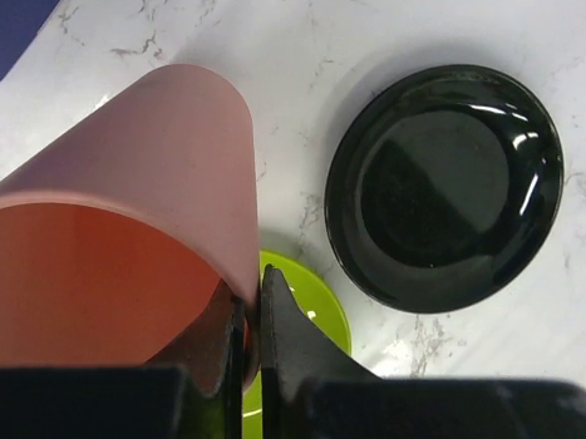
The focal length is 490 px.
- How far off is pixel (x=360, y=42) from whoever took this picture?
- 11.0 in, roughly.
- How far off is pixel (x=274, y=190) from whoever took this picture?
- 11.5 in, roughly.
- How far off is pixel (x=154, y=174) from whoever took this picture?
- 4.6 in, roughly.
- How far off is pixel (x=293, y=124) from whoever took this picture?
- 11.1 in, roughly.
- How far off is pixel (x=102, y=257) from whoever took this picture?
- 6.8 in, roughly.
